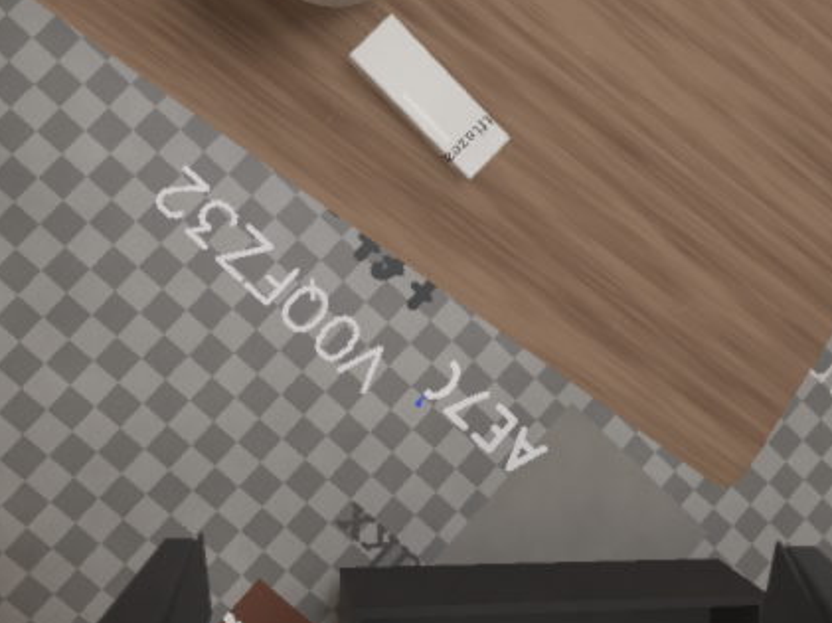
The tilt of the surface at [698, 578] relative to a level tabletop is 90 degrees.
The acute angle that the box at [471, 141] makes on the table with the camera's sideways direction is 45 degrees.
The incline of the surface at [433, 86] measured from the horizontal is 0 degrees.
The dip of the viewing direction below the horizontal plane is 78 degrees.
